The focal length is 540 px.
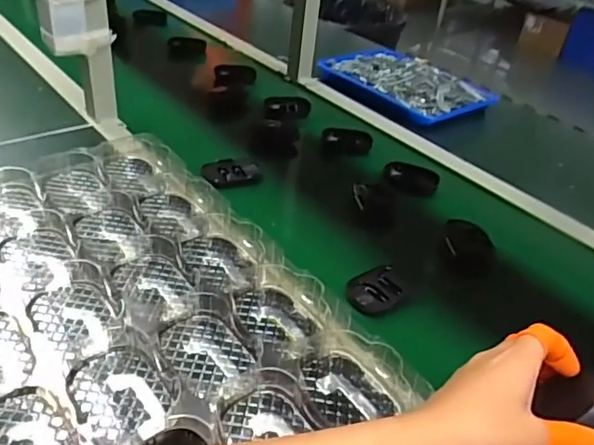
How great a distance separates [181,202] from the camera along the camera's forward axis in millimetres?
634

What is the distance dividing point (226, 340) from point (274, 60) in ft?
2.90

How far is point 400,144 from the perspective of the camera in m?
1.10

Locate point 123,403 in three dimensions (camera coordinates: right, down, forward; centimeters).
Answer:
(-13.1, 13.6, 40.7)

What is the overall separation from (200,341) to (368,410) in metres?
0.15

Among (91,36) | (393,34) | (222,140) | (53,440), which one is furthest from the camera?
(393,34)

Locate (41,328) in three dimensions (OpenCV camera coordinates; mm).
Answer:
(-218, 90, 461)

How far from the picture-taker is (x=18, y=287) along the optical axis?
50.2 centimetres

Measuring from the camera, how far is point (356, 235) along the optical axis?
0.79 metres

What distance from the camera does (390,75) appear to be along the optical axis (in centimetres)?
112.7

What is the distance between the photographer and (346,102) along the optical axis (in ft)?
3.71

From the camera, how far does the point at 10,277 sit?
510 millimetres

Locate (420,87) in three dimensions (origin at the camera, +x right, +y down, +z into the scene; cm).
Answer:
(25.1, -27.4, 109.3)

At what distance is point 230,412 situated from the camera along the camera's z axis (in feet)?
1.32

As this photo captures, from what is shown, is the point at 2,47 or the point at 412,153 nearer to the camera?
the point at 412,153

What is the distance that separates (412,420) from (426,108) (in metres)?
0.82

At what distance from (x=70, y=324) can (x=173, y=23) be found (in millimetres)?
1119

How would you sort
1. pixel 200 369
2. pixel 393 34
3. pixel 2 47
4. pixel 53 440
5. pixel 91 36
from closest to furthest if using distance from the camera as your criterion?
pixel 53 440
pixel 200 369
pixel 91 36
pixel 2 47
pixel 393 34

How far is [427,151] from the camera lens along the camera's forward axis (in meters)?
1.05

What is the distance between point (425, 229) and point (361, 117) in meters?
0.45

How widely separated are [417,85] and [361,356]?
772mm

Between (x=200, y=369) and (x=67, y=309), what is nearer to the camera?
(x=200, y=369)

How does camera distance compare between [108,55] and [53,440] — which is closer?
[53,440]
